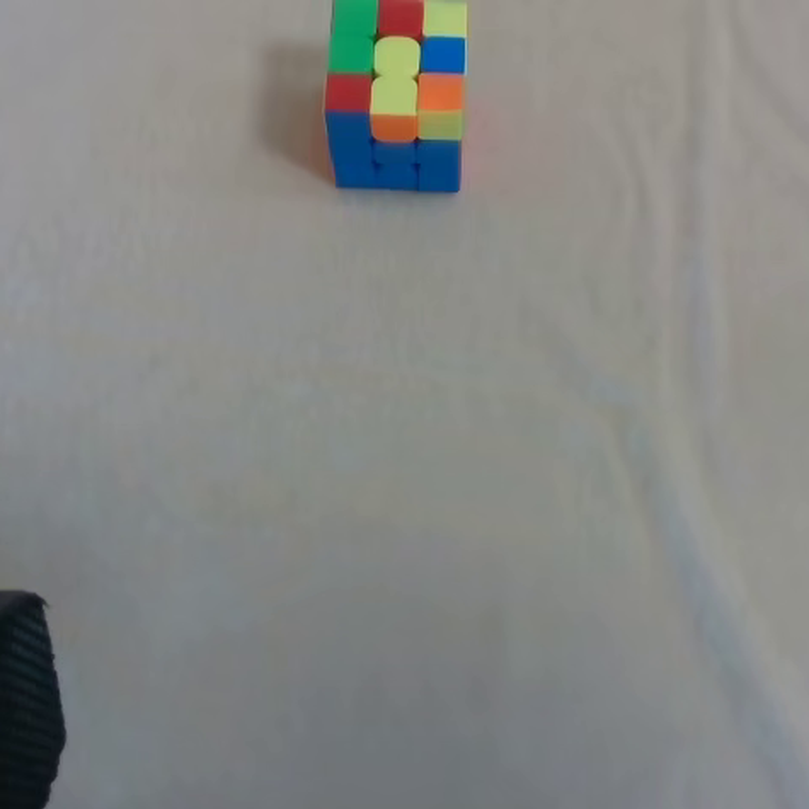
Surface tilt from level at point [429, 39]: 2 degrees
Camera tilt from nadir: 21 degrees
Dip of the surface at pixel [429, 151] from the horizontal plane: 90 degrees
